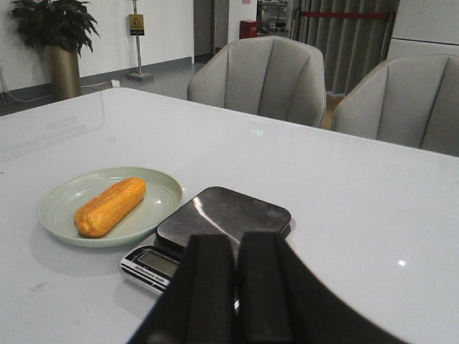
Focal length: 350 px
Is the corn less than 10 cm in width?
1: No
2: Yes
2
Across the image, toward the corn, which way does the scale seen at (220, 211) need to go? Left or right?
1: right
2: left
2
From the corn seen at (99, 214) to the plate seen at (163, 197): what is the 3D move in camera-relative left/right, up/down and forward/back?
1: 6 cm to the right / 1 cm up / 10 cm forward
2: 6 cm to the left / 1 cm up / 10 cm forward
1
